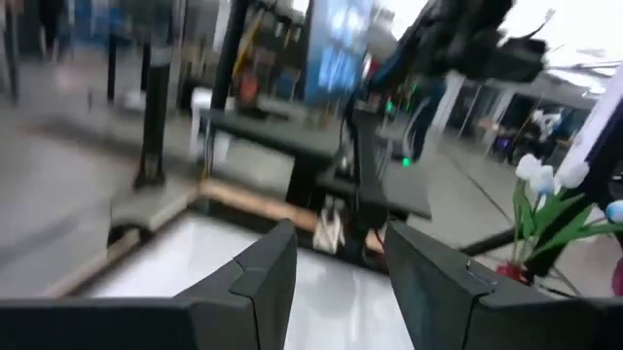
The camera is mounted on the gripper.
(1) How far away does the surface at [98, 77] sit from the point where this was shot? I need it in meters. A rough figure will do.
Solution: 4.71 m.
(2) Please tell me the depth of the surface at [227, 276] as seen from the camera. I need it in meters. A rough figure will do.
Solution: 0.07 m.
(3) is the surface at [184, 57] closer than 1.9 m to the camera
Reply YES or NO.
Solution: NO.
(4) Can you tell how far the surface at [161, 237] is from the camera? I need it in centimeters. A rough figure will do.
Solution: 59 cm.
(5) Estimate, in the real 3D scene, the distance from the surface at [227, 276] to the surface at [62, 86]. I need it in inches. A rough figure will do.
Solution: 211 in.
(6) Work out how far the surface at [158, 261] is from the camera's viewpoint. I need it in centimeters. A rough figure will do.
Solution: 53 cm.
